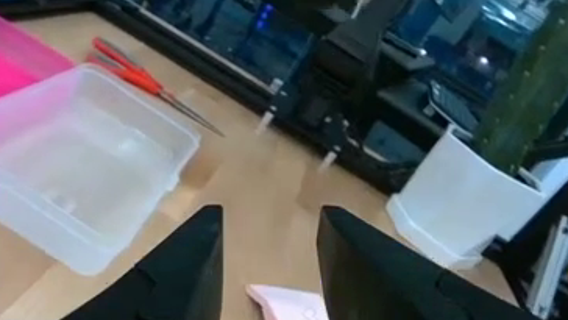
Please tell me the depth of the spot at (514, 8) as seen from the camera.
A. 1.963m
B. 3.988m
B. 3.988m
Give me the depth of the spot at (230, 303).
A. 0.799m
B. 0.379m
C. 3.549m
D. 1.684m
B. 0.379m
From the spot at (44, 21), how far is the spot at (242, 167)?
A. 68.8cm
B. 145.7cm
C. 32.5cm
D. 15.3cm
C. 32.5cm
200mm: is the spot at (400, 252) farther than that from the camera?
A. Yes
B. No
B. No
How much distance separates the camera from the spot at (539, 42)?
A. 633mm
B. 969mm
A. 633mm
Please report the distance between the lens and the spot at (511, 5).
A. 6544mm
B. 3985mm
B. 3985mm
